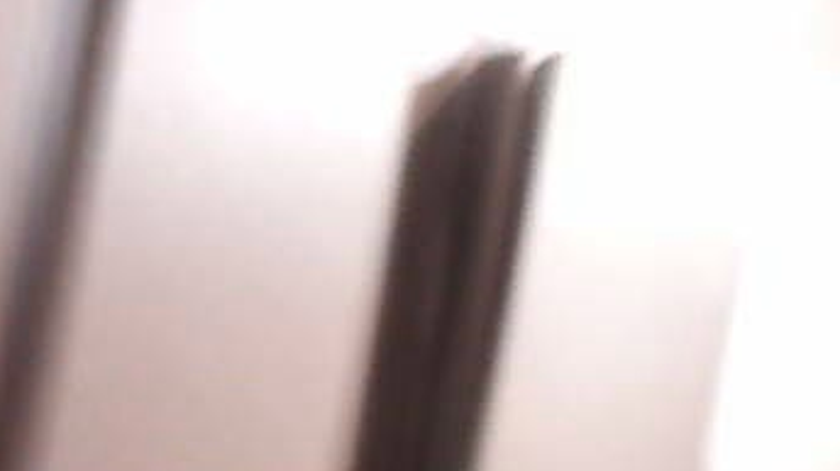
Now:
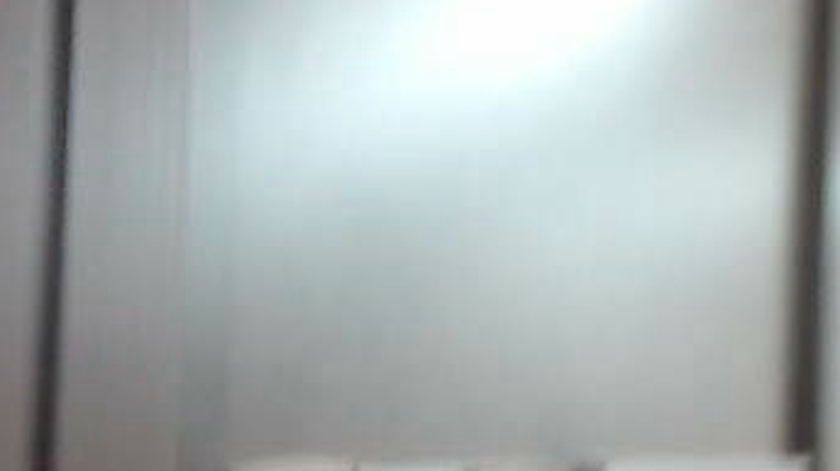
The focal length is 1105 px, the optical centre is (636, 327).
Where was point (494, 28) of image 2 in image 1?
out of view
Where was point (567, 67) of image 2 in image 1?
out of view
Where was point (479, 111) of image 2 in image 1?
out of view
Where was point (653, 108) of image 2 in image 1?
out of view
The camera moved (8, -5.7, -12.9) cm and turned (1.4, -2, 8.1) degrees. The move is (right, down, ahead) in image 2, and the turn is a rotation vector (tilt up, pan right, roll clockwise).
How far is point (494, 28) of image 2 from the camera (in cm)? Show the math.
Same point in image 1: out of view, so can't triangulate
Depth ~ 28.5 cm
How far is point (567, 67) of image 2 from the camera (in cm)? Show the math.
Same point in image 1: out of view, so can't triangulate
Depth ~ 30.0 cm
